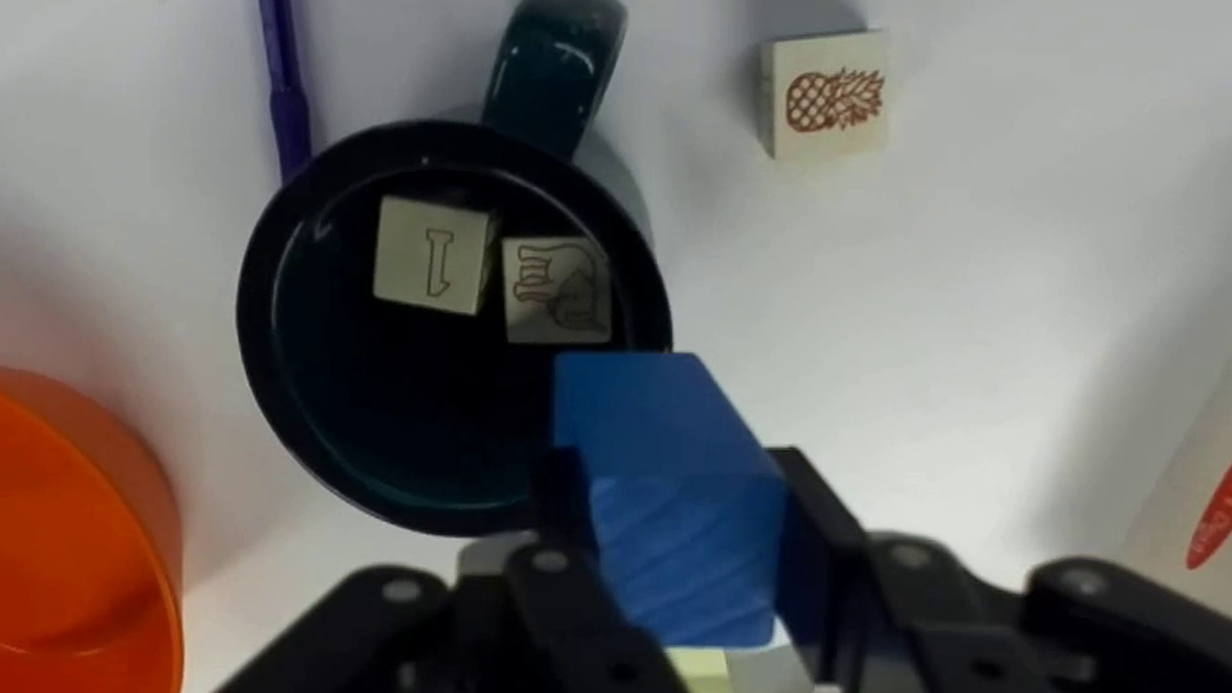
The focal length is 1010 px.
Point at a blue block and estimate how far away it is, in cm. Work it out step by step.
Location: (676, 463)
Edge pixels: (589, 498), (784, 501)
Size in pixels = √((784 − 589)² + (501 − 498)²) = 195 px
Actual size ≈ 3.0 cm
Depth = focal length × actual size / size in pixels = 1010 × 3.0 / 195 = 15.5 cm
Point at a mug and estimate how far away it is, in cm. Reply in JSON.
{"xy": [399, 391], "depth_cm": 29.7}
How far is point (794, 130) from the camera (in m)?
0.273
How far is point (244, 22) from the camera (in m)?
0.311
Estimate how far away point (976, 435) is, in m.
0.326
